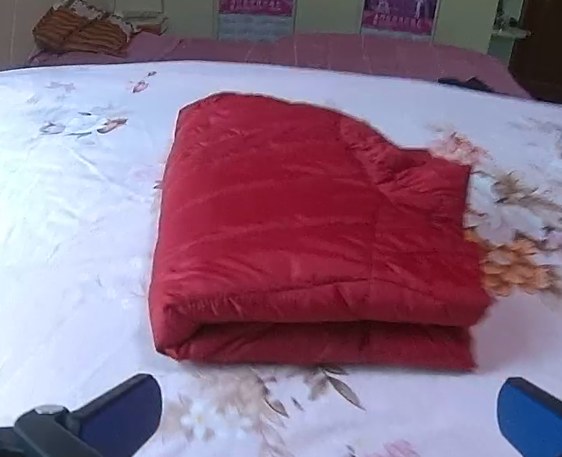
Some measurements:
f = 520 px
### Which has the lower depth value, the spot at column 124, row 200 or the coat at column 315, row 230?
The coat at column 315, row 230, it seems.

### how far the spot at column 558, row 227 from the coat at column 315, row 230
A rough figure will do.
Close to 33 cm.

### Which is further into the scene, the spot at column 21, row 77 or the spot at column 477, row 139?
It's the spot at column 21, row 77.

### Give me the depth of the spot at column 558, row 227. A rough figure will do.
It's about 49 cm away.

